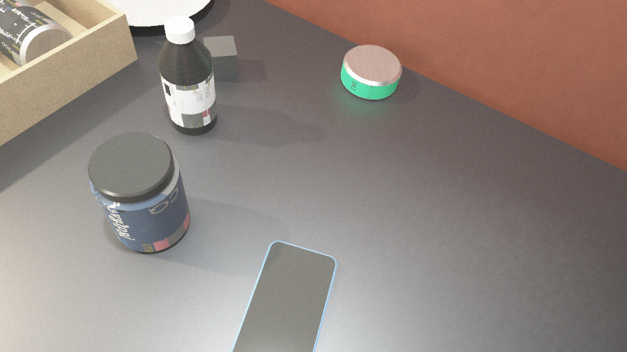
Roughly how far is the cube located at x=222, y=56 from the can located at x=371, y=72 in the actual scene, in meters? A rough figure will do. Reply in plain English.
About 0.20 meters.

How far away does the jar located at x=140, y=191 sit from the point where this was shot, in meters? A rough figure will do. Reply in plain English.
The depth is 0.39 meters.

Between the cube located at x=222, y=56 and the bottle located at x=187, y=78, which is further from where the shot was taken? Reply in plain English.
That's the cube.

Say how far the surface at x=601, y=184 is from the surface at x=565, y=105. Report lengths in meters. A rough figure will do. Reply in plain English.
About 0.12 meters, straight-line.

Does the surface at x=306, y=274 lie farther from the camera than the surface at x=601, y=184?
no

